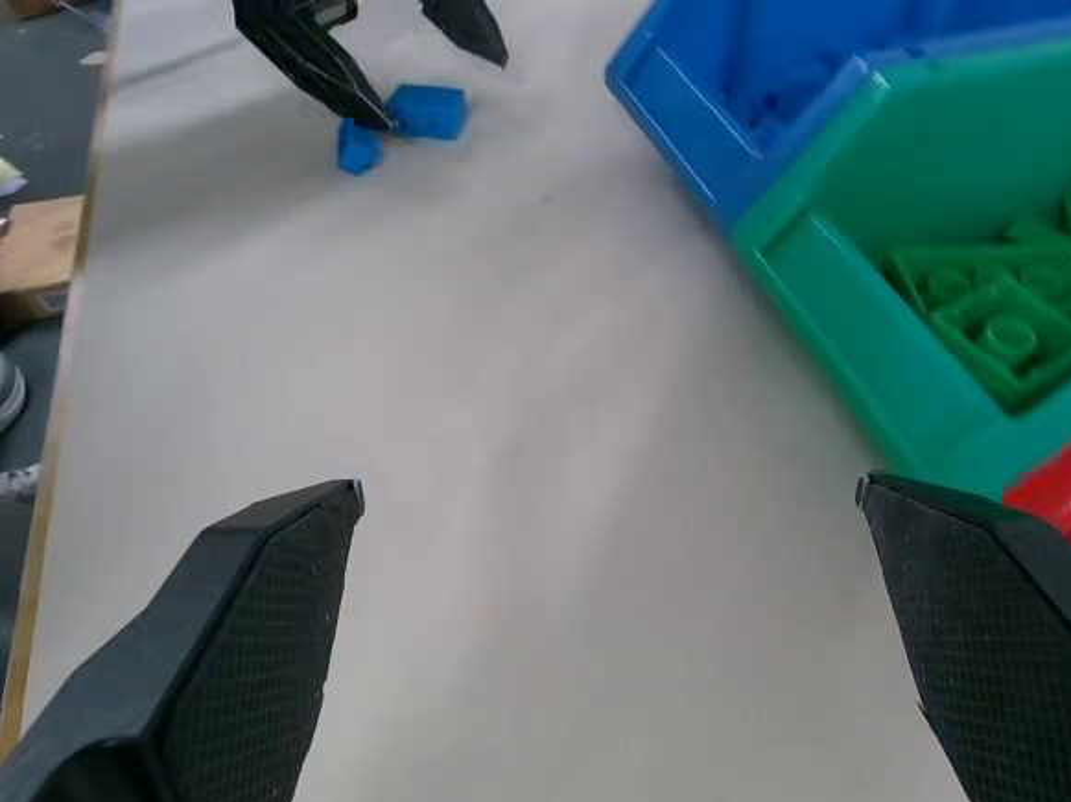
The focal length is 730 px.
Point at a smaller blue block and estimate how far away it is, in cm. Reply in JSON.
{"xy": [428, 111], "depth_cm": 31.5}
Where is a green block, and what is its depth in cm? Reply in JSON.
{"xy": [1022, 349], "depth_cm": 19.6}
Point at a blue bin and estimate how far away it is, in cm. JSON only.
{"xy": [730, 83], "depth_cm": 30.7}
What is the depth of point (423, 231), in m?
0.284
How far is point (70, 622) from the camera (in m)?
0.187
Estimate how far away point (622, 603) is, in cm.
19.1
